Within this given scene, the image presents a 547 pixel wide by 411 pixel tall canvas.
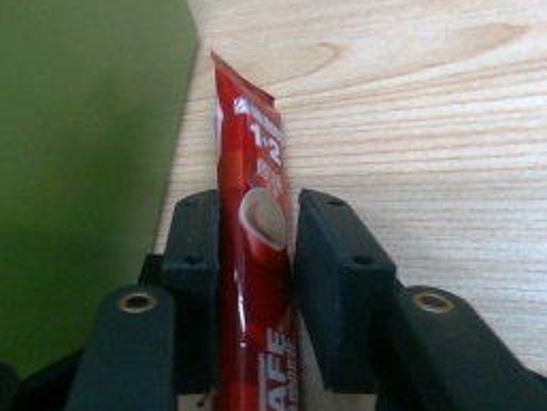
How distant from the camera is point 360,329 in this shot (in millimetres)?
73

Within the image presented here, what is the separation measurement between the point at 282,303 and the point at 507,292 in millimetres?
52

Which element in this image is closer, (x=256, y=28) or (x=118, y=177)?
(x=118, y=177)

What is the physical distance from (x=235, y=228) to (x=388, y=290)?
0.103 feet

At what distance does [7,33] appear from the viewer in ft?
0.24

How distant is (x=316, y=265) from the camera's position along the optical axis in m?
0.08

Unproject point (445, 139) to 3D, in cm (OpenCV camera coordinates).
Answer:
(4.4, -1.7, 12.8)

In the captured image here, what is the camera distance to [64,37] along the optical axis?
8.7cm

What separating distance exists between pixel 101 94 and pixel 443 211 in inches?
3.36

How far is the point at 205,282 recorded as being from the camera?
0.07m

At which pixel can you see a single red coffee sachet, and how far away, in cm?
(252,233), 8.9 cm

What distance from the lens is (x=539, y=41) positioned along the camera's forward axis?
0.14 m

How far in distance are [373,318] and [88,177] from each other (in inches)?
2.48

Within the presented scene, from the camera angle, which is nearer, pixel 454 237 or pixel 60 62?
pixel 60 62

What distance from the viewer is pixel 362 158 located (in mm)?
129

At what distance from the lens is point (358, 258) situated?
7.3cm

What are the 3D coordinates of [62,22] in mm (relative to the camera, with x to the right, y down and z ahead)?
(-42, -36, 87)

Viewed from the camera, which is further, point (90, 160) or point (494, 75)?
point (494, 75)
